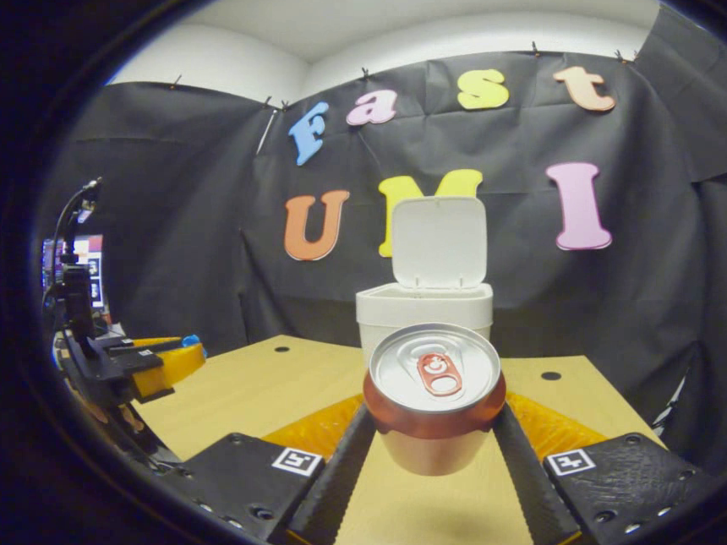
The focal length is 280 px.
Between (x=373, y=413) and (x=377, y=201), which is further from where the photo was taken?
(x=377, y=201)

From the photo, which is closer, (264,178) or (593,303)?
(593,303)

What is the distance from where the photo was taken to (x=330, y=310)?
0.979 metres

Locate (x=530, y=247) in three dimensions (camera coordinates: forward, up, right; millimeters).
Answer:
(631, 78, 444)

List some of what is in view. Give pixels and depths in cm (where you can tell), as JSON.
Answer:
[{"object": "lid", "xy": [439, 241], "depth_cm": 50.0}, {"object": "can", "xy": [434, 397], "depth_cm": 9.2}, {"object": "table", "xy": [265, 384], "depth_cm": 61.4}, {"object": "paper", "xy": [190, 342]}]

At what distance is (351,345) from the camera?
956 millimetres

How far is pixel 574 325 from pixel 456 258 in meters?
0.456

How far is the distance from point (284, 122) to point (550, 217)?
1.320 m

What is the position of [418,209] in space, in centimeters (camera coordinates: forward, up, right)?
(50.8, 14.0, 10.1)

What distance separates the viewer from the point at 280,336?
1.091m

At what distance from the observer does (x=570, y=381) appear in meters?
0.455

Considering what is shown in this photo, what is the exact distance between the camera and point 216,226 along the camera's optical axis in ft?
3.470

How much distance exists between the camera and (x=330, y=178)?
1004mm

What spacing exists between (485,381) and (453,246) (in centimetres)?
42.7

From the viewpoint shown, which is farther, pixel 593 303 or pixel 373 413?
pixel 593 303

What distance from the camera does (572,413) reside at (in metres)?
0.332

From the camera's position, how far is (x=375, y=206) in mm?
902

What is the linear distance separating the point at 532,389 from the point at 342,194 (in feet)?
3.007
